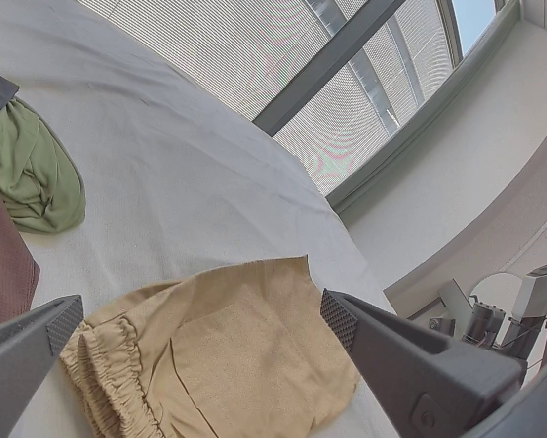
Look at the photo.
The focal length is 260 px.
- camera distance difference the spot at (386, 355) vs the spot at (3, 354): 3.6 cm
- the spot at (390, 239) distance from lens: 204.4 cm
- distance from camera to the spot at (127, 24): 75.8 cm
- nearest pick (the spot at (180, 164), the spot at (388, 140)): The spot at (180, 164)
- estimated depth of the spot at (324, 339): 46.9 cm
